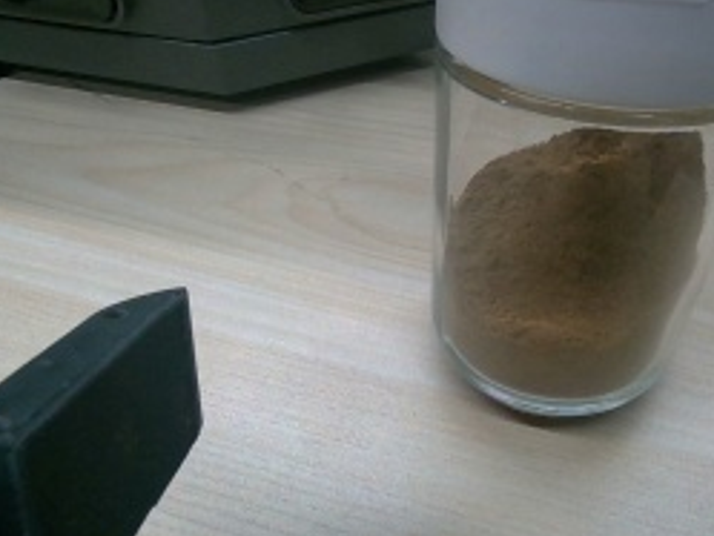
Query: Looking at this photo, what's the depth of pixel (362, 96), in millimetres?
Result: 263 millimetres
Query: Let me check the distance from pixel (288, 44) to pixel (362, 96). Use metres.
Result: 0.037 metres
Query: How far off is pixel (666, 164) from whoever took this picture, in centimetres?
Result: 9.3 centimetres
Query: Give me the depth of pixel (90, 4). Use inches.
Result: 9.1 inches
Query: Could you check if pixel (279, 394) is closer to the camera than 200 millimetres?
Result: yes
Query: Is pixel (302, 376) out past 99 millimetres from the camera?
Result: yes
